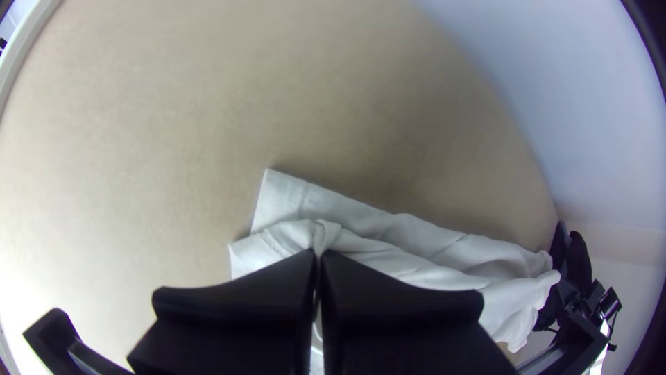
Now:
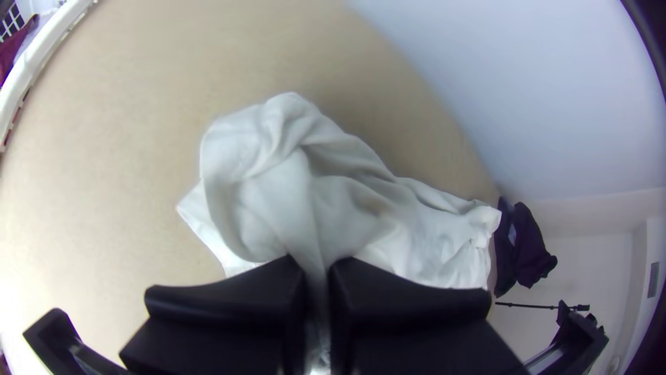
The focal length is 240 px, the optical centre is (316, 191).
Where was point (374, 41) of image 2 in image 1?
[425, 35]
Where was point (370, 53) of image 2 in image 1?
[419, 56]
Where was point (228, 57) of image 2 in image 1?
[155, 110]
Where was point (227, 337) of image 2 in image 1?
on the gripper
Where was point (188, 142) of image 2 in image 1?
[116, 257]
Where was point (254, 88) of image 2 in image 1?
[197, 160]
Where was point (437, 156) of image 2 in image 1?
[501, 203]
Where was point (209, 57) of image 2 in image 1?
[129, 117]
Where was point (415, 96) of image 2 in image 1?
[481, 118]
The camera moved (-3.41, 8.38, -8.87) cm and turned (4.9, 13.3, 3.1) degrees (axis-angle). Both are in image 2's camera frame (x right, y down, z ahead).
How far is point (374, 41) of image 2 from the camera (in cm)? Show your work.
In image 1: (425, 35)
Lens distortion: too large to triangulate
Depth by eye ≈ 29.3 cm
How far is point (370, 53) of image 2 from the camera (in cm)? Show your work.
In image 1: (419, 56)
Lens distortion: too large to triangulate
Depth by eye ≈ 28.2 cm
